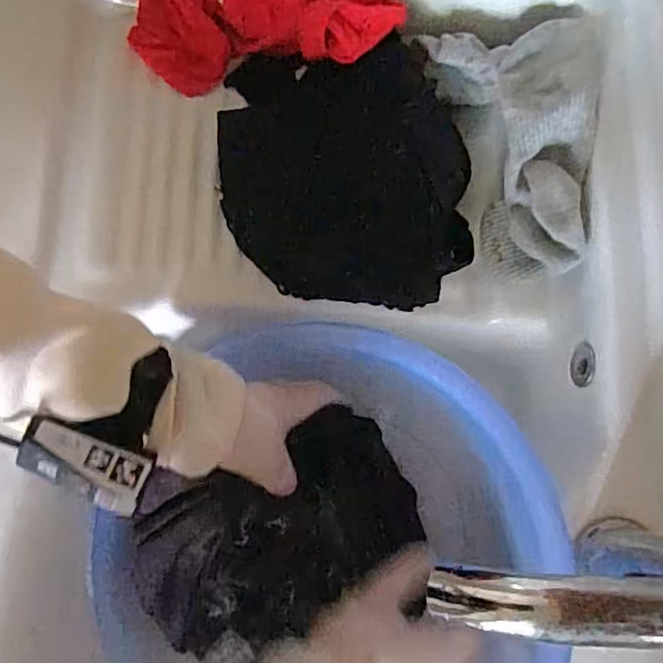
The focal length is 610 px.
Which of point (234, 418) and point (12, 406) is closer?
point (12, 406)

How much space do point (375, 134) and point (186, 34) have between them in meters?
0.155

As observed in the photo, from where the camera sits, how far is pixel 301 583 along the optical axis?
0.463 metres

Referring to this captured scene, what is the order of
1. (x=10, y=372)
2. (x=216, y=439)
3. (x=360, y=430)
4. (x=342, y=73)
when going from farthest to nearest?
(x=360, y=430)
(x=342, y=73)
(x=216, y=439)
(x=10, y=372)

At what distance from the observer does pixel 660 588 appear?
258 millimetres

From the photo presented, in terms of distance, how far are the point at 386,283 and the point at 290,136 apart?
0.128 metres

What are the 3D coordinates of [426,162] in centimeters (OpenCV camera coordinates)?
(7.1, -12.6, 45.8)

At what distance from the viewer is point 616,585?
259mm

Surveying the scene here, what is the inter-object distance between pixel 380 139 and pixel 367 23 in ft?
0.252

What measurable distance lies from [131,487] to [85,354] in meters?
0.076

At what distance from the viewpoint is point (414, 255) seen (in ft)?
1.515

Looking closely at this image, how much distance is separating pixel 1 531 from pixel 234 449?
15.7 cm

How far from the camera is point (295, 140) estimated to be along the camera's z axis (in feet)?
1.444

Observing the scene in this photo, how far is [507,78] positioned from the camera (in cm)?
45.2

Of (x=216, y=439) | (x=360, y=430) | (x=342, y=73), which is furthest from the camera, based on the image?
(x=360, y=430)

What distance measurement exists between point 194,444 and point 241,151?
0.678 feet

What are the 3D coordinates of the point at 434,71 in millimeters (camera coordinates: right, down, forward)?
(77, -195, 458)

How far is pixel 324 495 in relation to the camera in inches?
18.69

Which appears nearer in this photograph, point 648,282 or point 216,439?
point 216,439

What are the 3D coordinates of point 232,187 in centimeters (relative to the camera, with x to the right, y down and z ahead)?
(-7.1, -10.3, 44.0)

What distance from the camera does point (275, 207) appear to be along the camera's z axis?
0.446 m

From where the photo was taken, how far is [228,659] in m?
0.379

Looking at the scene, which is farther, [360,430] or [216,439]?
[360,430]
